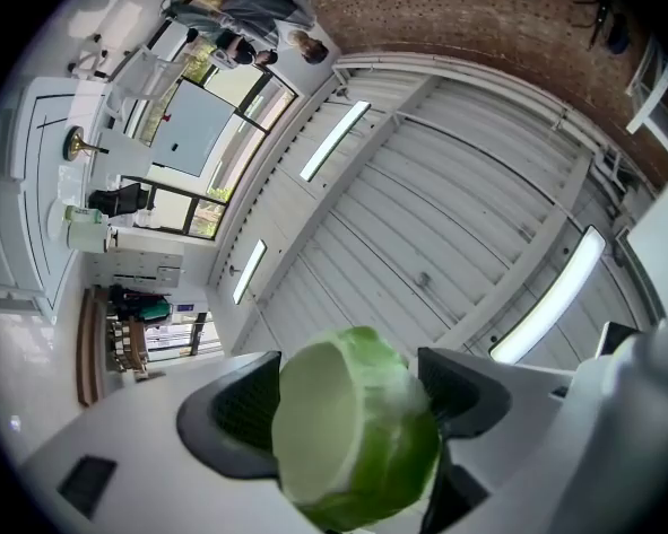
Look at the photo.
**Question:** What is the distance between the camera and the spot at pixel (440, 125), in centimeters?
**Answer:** Estimated at 134.9 centimeters.

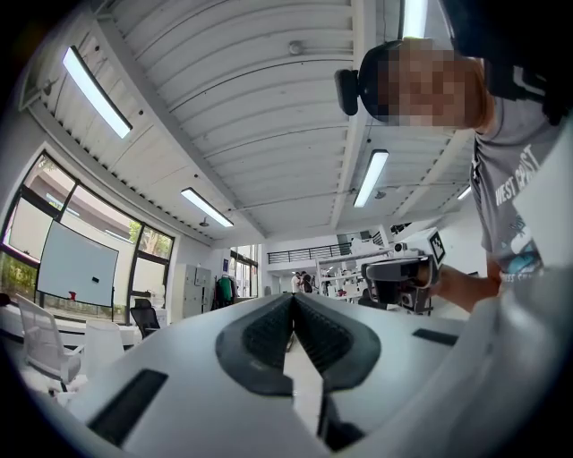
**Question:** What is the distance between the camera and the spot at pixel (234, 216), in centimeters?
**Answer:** Estimated at 292.1 centimeters.

